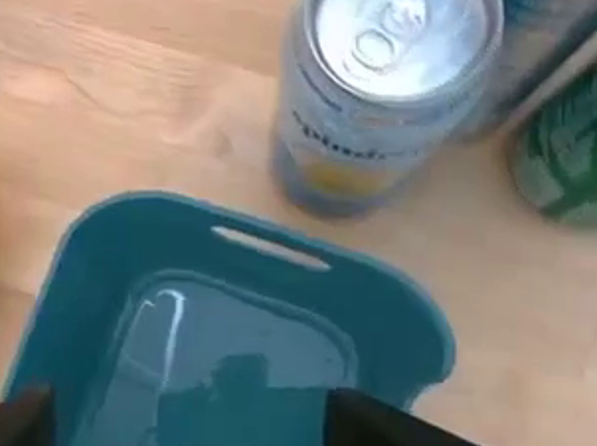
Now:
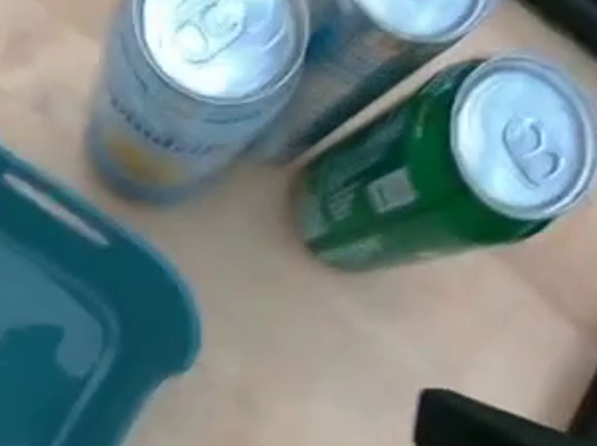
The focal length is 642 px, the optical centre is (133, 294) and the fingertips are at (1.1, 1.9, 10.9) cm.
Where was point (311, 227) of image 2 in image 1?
[543, 192]
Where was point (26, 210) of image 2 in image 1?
[242, 255]
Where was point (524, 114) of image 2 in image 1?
out of view
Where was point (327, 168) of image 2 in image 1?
[548, 125]
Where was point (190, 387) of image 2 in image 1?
[445, 392]
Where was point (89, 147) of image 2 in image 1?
[279, 176]
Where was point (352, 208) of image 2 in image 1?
[592, 160]
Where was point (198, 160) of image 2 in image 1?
[405, 162]
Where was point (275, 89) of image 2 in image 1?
[479, 70]
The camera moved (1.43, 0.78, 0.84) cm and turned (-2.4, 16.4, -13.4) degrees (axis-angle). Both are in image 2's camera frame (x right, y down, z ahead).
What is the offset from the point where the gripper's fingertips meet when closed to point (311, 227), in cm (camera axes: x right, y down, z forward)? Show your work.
In image 1: (543, 192)
Lens distortion: small, but the shift is too small to rely on once the turn is undone
Estimated depth ≈ 29.7 cm
Right of the camera = (x - centre x) × depth / focal length = (311 - 133) × 29.7 / 642 = 8.2 cm
Down from the camera = (y - centre y) × depth / focal length = (227 - 294) × 29.7 / 642 = -3.1 cm
From the fingertips = (right, down, depth) - fingertips = (8.2, -3.1, 29.7) - (1.1, 1.9, 10.9) = (7.1, -5.0, 18.8) cm
Between the fingers? no
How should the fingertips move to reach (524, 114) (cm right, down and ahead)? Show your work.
In image 1: out of view, so can't triangulate
Estimated depth ≈ 20.1 cm
Right of the camera ≈ 12.4 cm
Down from the camera ≈ -5.7 cm
From the fingertips = (right, down, depth) - fingertips = (12.4, -5.7, 20.1) - (1.1, 1.9, 10.9) = (11.3, -7.6, 9.2) cm
Between the fingers? no
